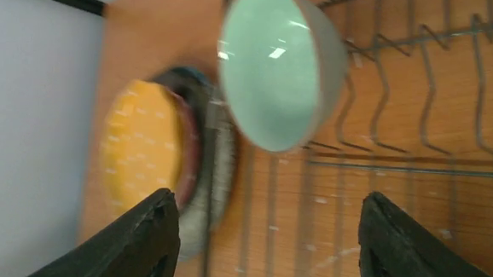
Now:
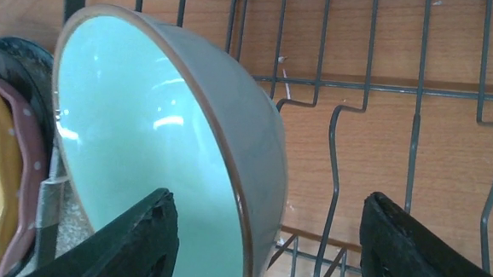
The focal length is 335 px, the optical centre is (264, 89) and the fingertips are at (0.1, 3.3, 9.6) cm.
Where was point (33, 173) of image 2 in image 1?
[191, 141]
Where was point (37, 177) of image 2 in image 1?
[193, 144]
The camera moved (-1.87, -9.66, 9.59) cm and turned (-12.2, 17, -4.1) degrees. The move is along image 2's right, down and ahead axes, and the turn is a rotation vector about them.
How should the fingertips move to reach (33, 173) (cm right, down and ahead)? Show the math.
Match in image 1: (191, 141)
Lens distortion: small
Corrected for the turn = (191, 141) rotated by (12.2, -17, 4.1) degrees = (76, 61)
Shift in y = 61 - 173 = -112 px
Pixels from centre = 61 - 89 = -28 px
Depth = (focal length * move down - pixels from centre * move ahead) / shift = (335 * (-9.66) - (-28) * 9.59) / (-112) = (-3236.1 - (-268.52)) / (-112) = -2967.58 / (-112) = 26.5 cm
Right of the camera ~ -18.6 cm
Down from the camera ~ 6.7 cm
Offset = (right, down, depth) - fingertips = (-18.6, 6.7, 26.5) - (0.1, 3.3, 9.6) = (-18.7, 3.4, 16.9) cm
Would closing now pinch that exact spot? no
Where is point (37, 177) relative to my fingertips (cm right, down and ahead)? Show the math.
Match in image 1: (193, 144)
Lens distortion: small
Corrected for the turn = (193, 144) rotated by (12.2, -17, 4.1) degrees = (78, 64)
Shift in y = 64 - 177 = -113 px
Pixels from centre = 64 - 89 = -25 px
Depth = (focal length * move down - pixels from centre * move ahead) / shift = (335 * (-9.66) - (-25) * 9.59) / (-113) = (-3236.1 - (-239.75)) / (-113) = -2996.35 / (-113) = 26.5 cm
Right of the camera ~ -18.2 cm
Down from the camera ~ 7.1 cm
Offset = (right, down, depth) - fingertips = (-18.2, 7.1, 26.5) - (0.1, 3.3, 9.6) = (-18.3, 3.8, 16.9) cm
Would closing now pinch that exact spot? no
